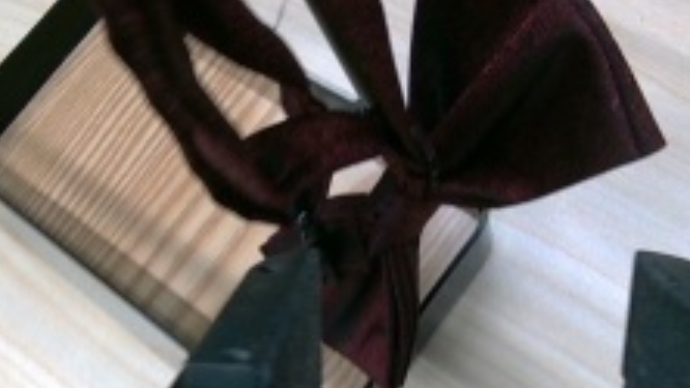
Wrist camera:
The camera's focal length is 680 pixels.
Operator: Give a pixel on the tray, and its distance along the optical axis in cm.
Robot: (107,175), 27.7 cm
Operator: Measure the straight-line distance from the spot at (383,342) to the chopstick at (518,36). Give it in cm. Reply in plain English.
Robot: I can't see the chopstick here.
